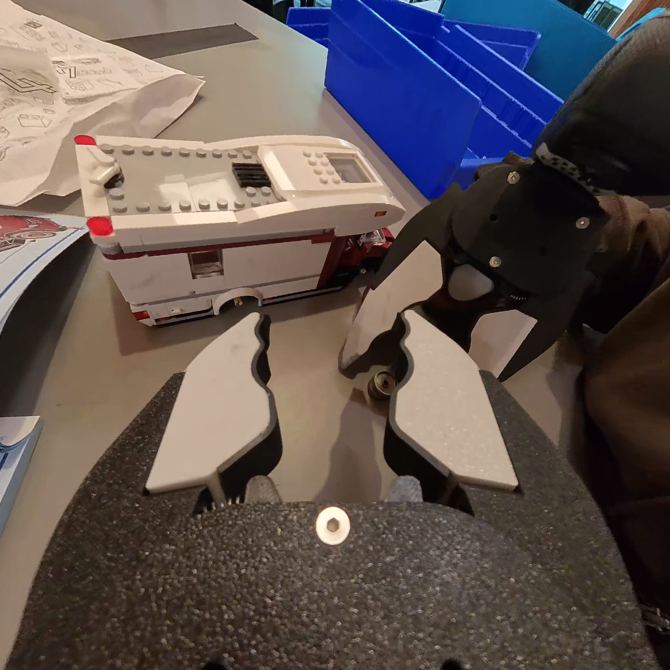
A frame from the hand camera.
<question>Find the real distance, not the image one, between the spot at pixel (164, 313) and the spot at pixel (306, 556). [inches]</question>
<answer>About 6.2 inches.</answer>
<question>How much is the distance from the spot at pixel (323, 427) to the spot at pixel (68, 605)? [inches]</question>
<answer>About 5.1 inches.</answer>
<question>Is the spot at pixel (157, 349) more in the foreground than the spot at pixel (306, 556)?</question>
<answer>No.</answer>
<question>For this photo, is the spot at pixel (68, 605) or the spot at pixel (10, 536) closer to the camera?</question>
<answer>The spot at pixel (68, 605).</answer>
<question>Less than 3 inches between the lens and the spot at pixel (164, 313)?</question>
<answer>No.</answer>
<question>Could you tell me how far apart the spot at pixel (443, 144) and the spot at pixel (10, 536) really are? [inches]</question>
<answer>About 16.3 inches.</answer>
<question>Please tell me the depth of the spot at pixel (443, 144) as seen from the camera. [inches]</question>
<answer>About 11.7 inches.</answer>
